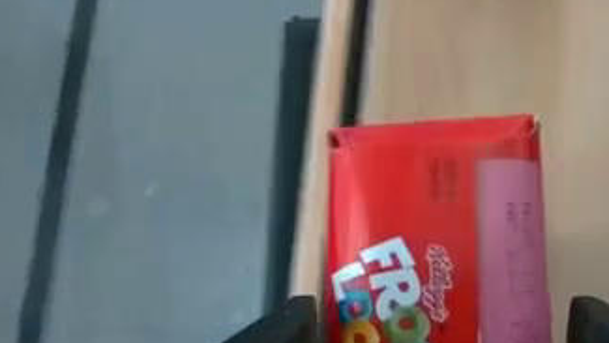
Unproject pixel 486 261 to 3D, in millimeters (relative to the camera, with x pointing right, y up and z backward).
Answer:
(30, -15, -98)

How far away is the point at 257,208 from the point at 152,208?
0.862 feet

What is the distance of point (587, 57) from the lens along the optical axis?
0.219 metres

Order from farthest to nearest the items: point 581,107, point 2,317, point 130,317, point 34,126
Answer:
point 34,126
point 2,317
point 130,317
point 581,107

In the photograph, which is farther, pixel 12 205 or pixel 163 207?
pixel 12 205

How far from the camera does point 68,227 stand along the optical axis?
1.480 metres

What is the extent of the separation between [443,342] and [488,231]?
0.020 metres

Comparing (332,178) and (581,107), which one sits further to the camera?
(581,107)

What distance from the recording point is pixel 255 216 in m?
1.267

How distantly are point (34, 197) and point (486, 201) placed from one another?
159.7cm

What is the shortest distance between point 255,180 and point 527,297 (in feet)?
3.938

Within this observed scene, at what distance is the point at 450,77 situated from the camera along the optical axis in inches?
9.45

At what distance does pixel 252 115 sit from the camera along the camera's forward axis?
4.379 feet

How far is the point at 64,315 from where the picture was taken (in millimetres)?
1422

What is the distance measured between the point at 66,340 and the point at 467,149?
1.462 metres

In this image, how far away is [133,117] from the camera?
1.476 m

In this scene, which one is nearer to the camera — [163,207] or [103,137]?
[163,207]

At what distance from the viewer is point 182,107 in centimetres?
142.1

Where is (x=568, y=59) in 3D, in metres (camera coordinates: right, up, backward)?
(0.100, 0.043, -0.222)

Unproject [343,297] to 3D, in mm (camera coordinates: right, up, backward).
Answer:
(7, -22, -104)

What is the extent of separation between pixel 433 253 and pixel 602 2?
0.170m

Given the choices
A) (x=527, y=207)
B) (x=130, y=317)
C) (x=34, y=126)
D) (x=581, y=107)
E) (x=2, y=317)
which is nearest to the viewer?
(x=527, y=207)

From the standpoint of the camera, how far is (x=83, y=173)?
150.1 centimetres
